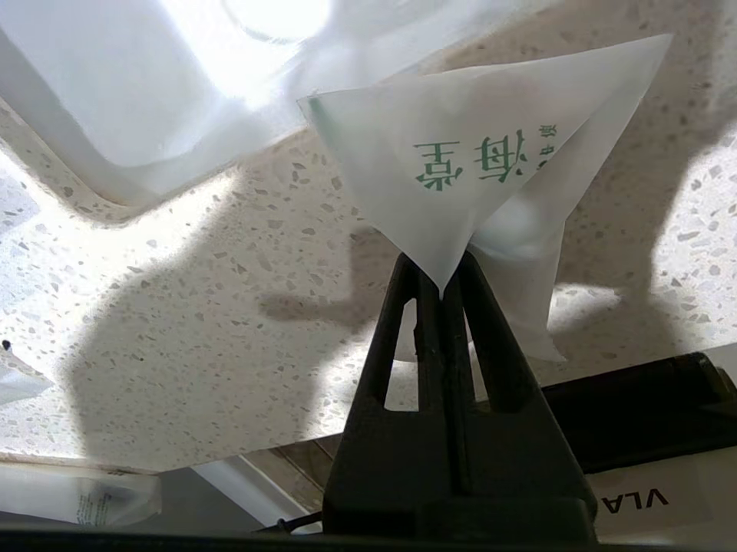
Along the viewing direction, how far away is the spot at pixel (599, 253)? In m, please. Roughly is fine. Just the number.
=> 0.15
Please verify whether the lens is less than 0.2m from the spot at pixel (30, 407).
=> No.
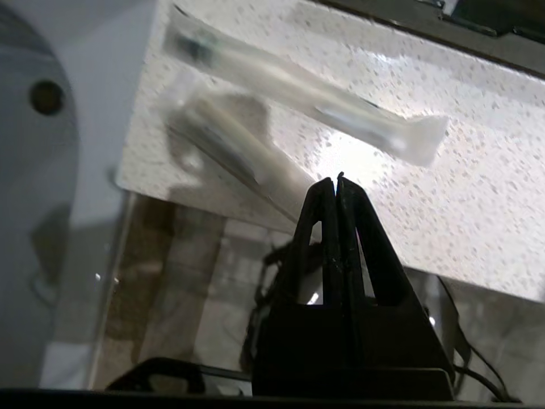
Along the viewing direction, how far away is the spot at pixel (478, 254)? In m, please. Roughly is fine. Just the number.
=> 0.28
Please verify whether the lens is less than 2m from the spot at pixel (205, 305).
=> Yes.
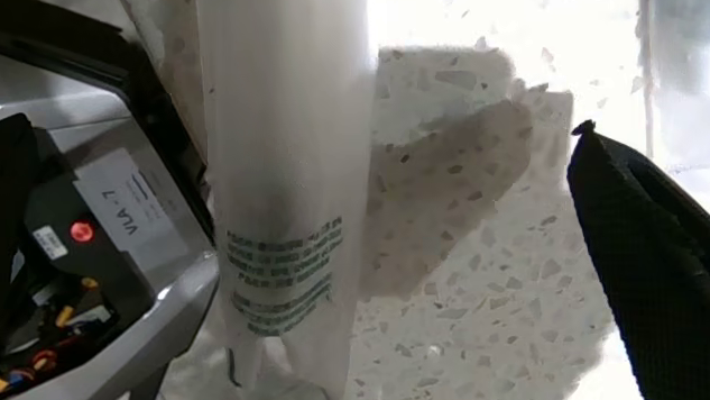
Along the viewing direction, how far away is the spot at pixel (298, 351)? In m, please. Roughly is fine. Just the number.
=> 0.13
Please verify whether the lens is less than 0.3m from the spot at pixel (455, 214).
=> Yes.
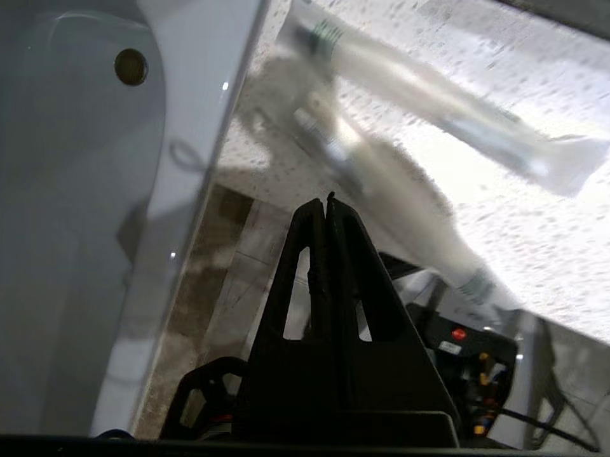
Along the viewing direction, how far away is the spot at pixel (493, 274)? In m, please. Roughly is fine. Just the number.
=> 0.29
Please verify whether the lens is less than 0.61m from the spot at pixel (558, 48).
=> Yes.
